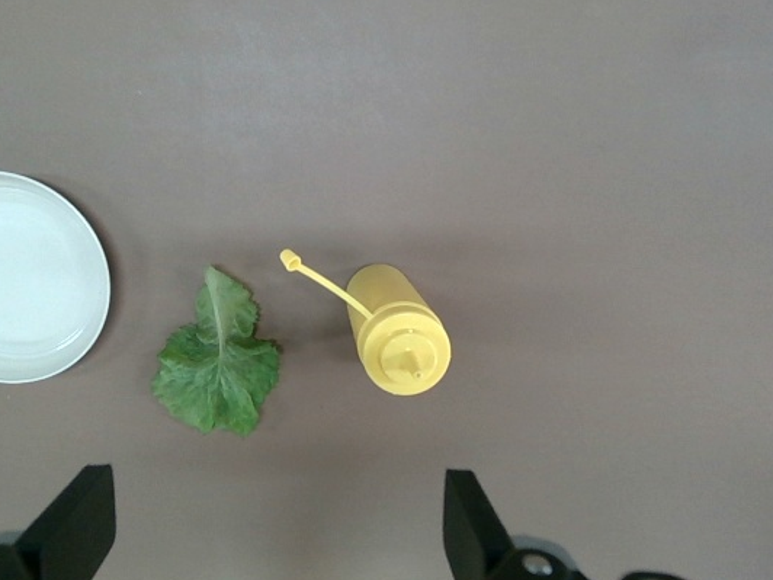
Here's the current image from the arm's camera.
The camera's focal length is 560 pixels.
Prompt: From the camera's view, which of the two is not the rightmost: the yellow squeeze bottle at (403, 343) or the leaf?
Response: the leaf

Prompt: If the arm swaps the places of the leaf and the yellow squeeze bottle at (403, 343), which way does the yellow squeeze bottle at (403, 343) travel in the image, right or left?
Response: left

